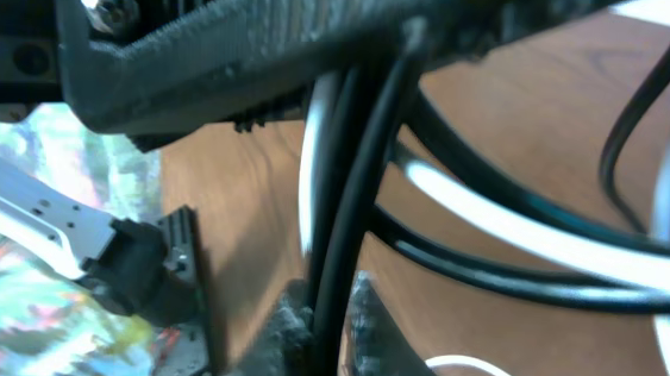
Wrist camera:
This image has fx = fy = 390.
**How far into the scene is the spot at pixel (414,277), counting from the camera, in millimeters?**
approximately 425 millimeters

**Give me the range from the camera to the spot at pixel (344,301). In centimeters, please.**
approximately 8.3 centimeters

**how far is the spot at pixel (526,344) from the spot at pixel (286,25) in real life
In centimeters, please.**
approximately 38.6 centimeters

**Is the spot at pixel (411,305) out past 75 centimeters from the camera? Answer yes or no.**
no

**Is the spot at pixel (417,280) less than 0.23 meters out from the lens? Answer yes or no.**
no

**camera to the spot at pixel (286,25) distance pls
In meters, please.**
approximately 0.035 meters

